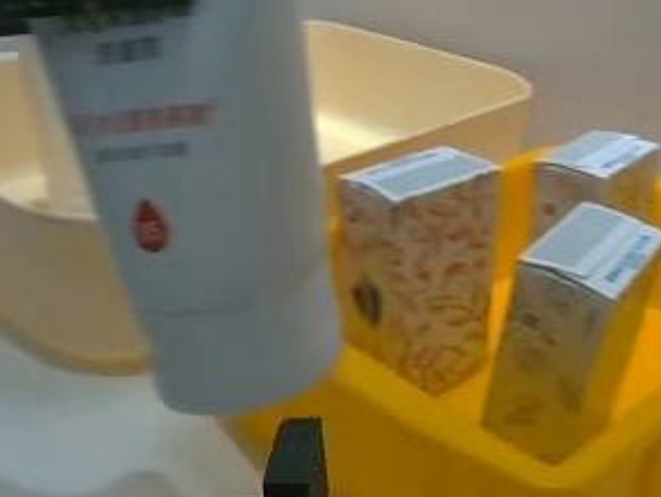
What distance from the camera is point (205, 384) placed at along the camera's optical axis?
0.716 ft

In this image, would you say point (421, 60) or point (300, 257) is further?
point (421, 60)

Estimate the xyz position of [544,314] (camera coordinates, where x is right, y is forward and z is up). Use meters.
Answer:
(0.071, 0.289, -0.022)

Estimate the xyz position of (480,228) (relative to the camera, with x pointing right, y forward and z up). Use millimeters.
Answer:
(63, 370, 9)

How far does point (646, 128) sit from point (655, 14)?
70 mm

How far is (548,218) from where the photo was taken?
383 millimetres

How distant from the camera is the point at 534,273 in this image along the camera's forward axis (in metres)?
0.286

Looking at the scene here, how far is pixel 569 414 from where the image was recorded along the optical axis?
0.976ft

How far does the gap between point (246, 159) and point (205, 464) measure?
19.5 centimetres

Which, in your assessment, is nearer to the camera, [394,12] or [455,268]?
[455,268]

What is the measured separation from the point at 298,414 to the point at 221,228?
148 mm

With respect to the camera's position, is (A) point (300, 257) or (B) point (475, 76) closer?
(A) point (300, 257)

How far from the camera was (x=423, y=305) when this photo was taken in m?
0.361

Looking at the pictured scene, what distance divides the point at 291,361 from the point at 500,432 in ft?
0.420

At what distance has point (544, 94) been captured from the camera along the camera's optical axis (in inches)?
23.34

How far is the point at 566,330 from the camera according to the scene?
0.936 ft

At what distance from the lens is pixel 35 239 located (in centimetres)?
38.7

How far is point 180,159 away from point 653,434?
0.547 ft

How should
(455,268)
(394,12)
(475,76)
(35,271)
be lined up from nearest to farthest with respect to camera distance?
(455,268) < (35,271) < (475,76) < (394,12)

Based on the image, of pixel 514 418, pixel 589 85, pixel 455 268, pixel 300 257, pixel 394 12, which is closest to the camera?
pixel 300 257

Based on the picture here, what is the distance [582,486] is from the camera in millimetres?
242

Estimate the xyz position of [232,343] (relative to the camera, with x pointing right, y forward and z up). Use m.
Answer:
(-0.022, 0.213, -0.022)
